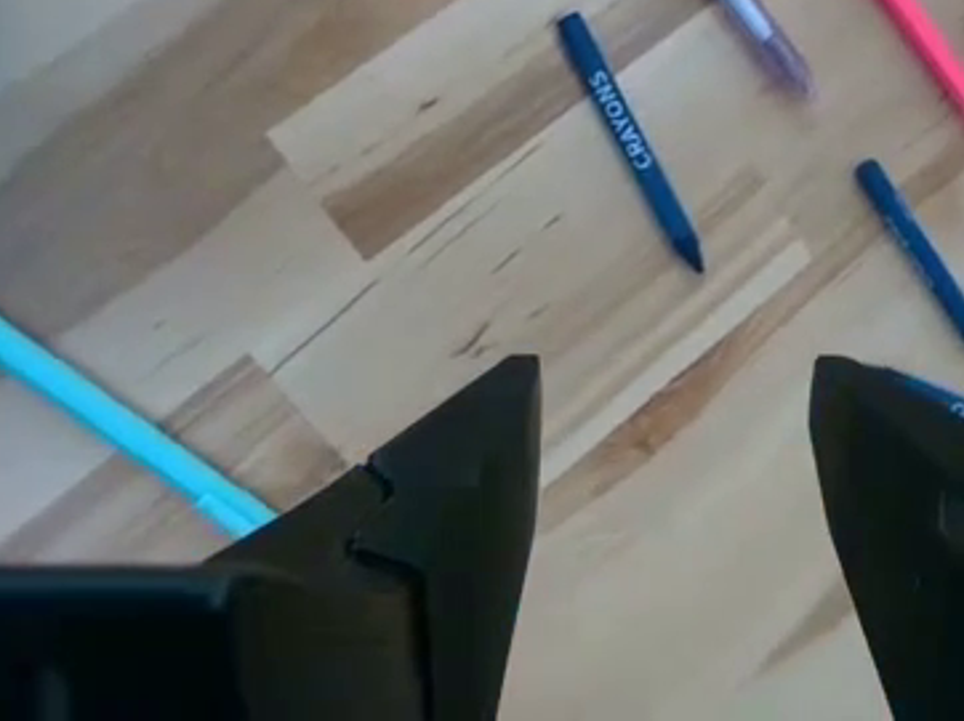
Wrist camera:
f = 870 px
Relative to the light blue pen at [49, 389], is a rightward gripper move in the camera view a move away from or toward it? Away from
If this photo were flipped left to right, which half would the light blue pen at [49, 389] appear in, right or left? Right
